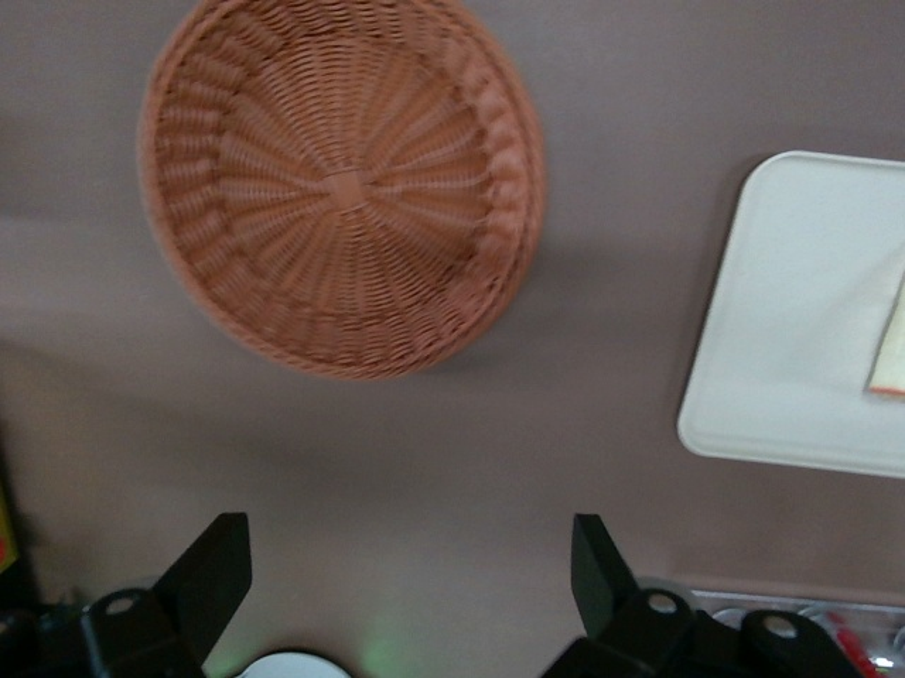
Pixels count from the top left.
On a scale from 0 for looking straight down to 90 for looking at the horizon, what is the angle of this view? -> 20°
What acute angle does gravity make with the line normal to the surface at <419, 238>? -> 2°
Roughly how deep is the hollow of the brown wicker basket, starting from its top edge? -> 4.5 centimetres
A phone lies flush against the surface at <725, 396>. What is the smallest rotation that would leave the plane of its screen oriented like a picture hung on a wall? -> 89°
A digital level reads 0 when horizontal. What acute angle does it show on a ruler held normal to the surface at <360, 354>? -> 35°
